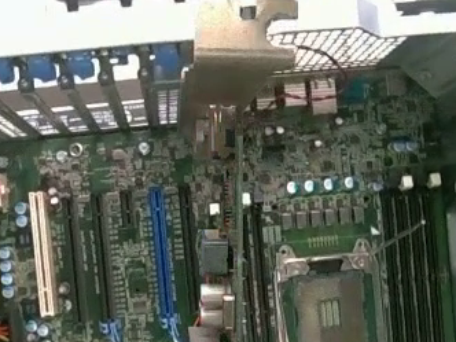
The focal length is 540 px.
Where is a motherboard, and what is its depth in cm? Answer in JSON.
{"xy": [317, 219], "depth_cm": 38.2}
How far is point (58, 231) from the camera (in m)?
0.381
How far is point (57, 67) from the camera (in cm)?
27.0
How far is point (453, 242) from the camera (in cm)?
38.5
